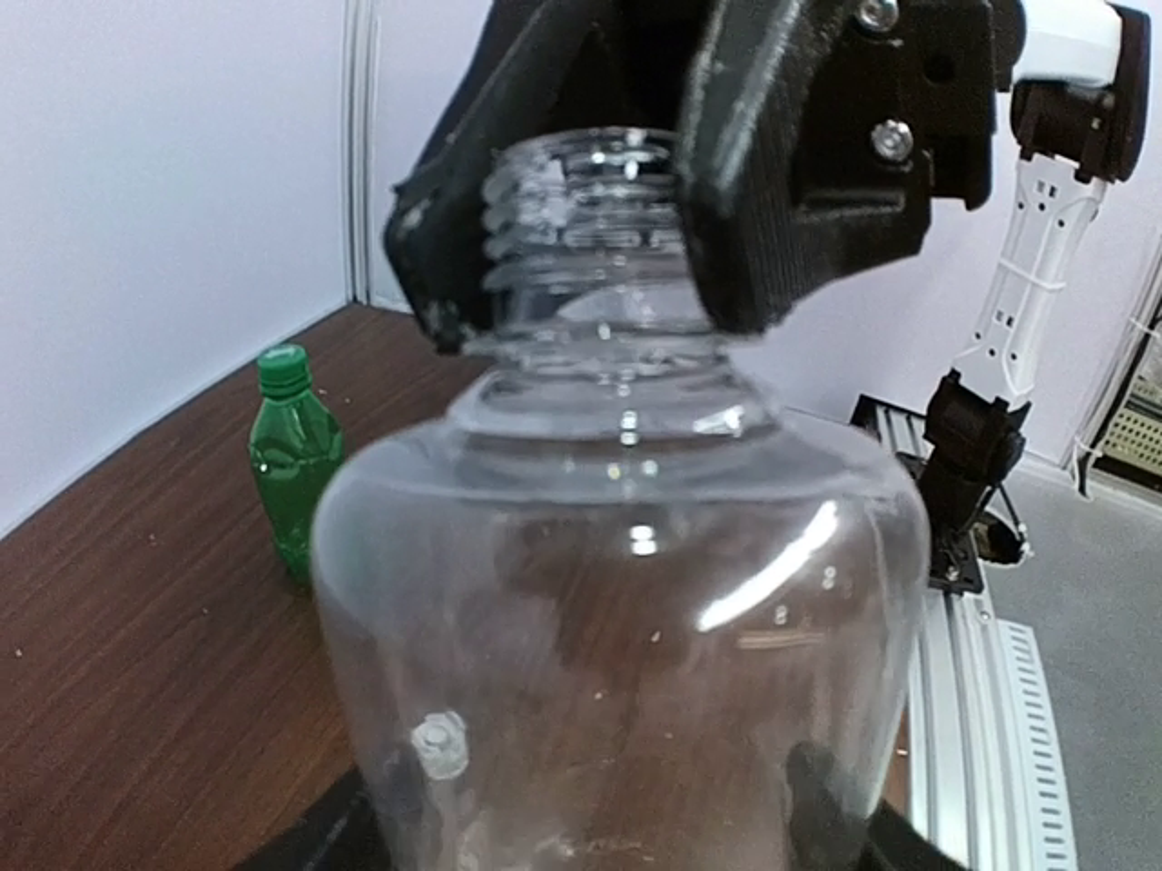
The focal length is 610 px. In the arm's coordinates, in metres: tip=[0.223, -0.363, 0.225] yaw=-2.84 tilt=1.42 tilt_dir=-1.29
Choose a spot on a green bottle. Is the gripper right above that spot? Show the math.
Green bottle: pixel (296, 436)
Spot straight below the gripper: (603, 769)
Error right in the picture ≈ -0.169 m
Error up in the picture ≈ 0.225 m
Picture right, in the arm's axes = (cos(yaw), sin(yaw)) = (cos(-2.84), sin(-2.84)) = (-0.955, -0.297)
Picture up, in the arm's axes = (-sin(yaw), cos(yaw)) = (0.297, -0.955)
Move = error right · picture right + error up · picture up = -0.169 · (-0.955, -0.297) + 0.225 · (0.297, -0.955) = (0.228, -0.165) m
Goal = tip + move = (0.223, -0.363) + (0.228, -0.165) = (0.451, -0.528) m
Length of the move = √(0.228² + (-0.165)²) = 0.281 m
Lined up (within 0.02 m)? 0.281 ≥ 0.02, so no
